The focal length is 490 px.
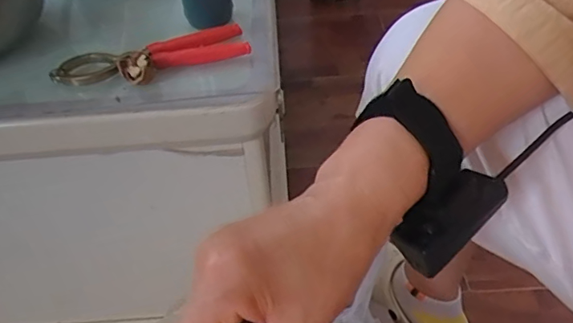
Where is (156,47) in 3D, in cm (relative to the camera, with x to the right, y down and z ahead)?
(-11.3, -9.9, 42.2)

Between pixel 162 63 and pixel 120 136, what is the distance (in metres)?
0.070

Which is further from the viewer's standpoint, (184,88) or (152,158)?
(152,158)

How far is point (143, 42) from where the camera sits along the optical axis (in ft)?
1.953

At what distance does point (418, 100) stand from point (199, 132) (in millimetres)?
198

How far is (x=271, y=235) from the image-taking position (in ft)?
0.760

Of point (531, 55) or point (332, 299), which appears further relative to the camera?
point (531, 55)

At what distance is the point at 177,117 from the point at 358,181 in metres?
0.191

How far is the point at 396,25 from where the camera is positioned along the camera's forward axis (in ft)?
1.351

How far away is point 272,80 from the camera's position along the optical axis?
0.397 m

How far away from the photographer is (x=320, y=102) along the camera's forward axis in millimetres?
1142

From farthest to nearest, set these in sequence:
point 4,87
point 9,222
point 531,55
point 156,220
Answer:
point 9,222, point 156,220, point 4,87, point 531,55

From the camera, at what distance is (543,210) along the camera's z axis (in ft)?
1.152

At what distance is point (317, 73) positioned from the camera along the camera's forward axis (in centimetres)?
121.1

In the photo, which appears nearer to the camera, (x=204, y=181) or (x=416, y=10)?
(x=416, y=10)

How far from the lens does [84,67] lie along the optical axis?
41.2 centimetres

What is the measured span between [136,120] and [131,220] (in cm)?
14.5

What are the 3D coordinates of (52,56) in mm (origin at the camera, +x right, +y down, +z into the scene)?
(-224, -100, 465)

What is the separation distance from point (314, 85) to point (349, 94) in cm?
8.7

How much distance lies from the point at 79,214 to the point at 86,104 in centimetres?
26.1

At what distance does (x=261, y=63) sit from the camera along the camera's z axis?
1.372 ft

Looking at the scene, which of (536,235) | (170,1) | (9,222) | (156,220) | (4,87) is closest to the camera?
(536,235)

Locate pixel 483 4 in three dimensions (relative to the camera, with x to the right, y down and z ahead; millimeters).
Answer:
(119, -94, 292)
